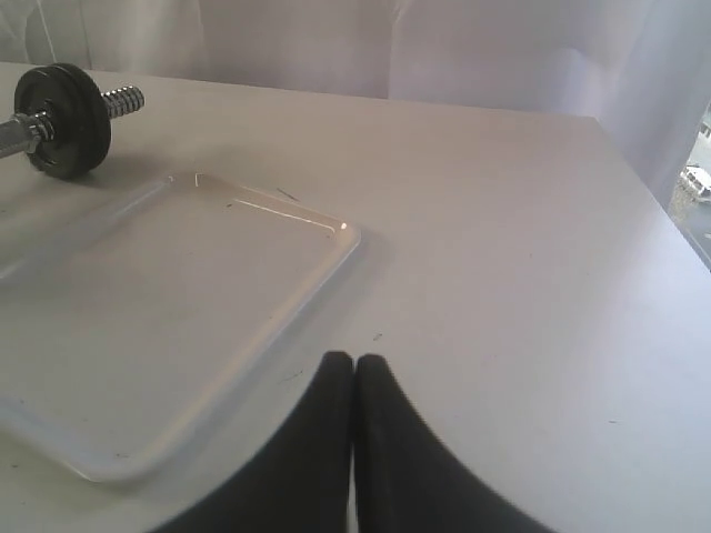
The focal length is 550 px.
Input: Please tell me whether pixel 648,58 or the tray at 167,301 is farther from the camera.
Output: It's pixel 648,58.
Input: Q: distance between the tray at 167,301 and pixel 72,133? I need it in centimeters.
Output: It comes to 17.3 centimeters.
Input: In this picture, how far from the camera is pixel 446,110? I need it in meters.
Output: Looks like 0.662 meters.
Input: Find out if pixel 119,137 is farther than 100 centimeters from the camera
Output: Nope.
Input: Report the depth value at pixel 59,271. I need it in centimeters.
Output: Pixel 59,271 sits about 39.2 centimeters away.
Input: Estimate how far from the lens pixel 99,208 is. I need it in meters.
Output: I'd estimate 0.456 meters.
